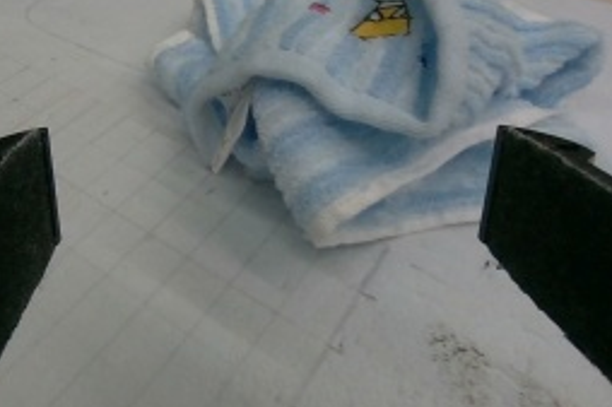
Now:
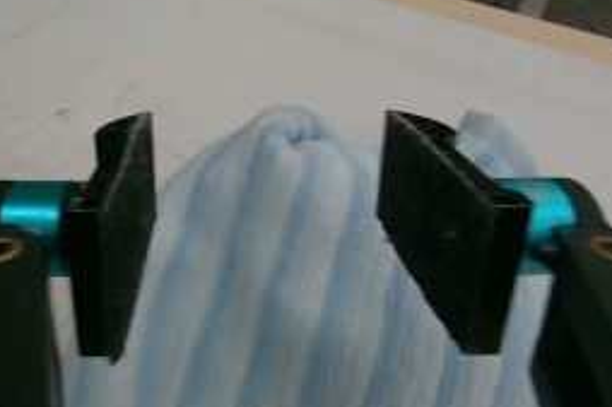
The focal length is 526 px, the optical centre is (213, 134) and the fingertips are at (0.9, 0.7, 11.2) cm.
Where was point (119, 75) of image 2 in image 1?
out of view
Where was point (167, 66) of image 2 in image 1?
out of view
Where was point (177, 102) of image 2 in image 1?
[87, 7]
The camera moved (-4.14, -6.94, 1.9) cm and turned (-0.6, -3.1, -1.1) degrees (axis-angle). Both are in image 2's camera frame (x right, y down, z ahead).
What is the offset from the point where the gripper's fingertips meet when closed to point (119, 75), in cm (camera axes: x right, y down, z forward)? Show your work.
Same point in image 1: out of view, so can't triangulate
Estimated depth ≈ 35.8 cm
Right of the camera = (x − centre x) × depth ÷ focal length = (119 − 213) × 35.8 ÷ 526 = -6.4 cm
Down from the camera = (y − centre y) × depth ÷ focal length = (75 − 134) × 35.8 ÷ 526 = -4.0 cm
From the fingertips = (right, down, depth) − fingertips = (-6.4, -4.0, 35.8) − (0.9, 0.7, 11.2) = (-7.3, -4.7, 24.6) cm
Between the fingers? no
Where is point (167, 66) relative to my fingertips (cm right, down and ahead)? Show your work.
Same point in image 1: out of view, so can't triangulate
Estimated depth ≈ 36.5 cm
Right of the camera = (x − centre x) × depth ÷ focal length = (167 − 213) × 36.5 ÷ 526 = -3.2 cm
Down from the camera = (y − centre y) × depth ÷ focal length = (66 − 134) × 36.5 ÷ 526 = -4.7 cm
From the fingertips = (right, down, depth) − fingertips = (-3.2, -4.7, 36.5) − (0.9, 0.7, 11.2) = (-4.1, -5.4, 25.3) cm
Between the fingers? no
